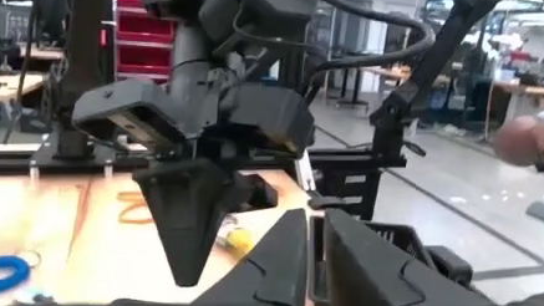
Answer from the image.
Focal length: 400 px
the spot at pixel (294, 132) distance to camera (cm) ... 27.5
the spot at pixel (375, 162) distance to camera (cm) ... 82.9
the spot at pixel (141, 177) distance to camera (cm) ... 26.8
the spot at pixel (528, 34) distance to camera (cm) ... 484.4
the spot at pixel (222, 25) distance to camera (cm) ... 27.6
